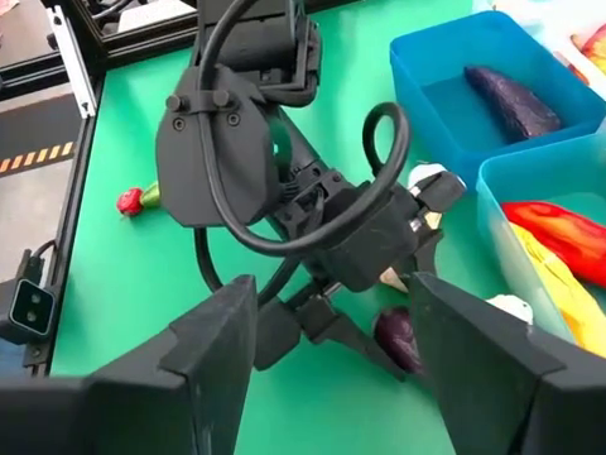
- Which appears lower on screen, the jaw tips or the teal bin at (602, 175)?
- the jaw tips
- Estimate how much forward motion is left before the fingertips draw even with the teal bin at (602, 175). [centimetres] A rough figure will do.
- 24 cm
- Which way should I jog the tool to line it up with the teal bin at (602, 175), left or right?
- right
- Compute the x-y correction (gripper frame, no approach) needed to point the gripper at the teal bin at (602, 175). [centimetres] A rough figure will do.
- 25 cm right, 2 cm down
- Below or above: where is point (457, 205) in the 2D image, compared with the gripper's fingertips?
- above
